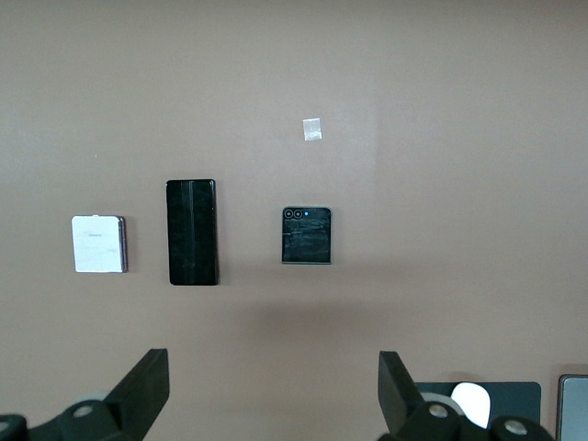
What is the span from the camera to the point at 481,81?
0.489 metres

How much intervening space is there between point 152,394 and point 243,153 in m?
0.420

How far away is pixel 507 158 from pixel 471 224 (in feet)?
0.342

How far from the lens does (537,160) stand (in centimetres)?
49.5

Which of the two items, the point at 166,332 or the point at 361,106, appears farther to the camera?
the point at 166,332

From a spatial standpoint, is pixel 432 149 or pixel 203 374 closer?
pixel 432 149

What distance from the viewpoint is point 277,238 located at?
1.731 feet

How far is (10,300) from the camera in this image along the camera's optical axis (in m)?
0.559

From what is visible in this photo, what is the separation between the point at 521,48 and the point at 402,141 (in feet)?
0.655

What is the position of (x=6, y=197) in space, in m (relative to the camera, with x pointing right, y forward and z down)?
(-0.446, 0.543, -0.042)

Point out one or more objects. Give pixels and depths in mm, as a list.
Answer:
- lavender phone (98, 243): 529 mm
- small black phone (306, 236): 519 mm
- slab (192, 231): 524 mm

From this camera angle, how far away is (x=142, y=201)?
0.534m

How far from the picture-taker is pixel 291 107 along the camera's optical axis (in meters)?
0.507

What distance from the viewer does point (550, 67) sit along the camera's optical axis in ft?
1.581

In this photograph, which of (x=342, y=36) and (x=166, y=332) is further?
(x=166, y=332)

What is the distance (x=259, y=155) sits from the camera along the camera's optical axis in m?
0.517

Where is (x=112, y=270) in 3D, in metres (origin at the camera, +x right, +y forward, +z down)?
(-0.276, 0.531, 0.069)

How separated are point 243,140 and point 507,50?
1.262 ft
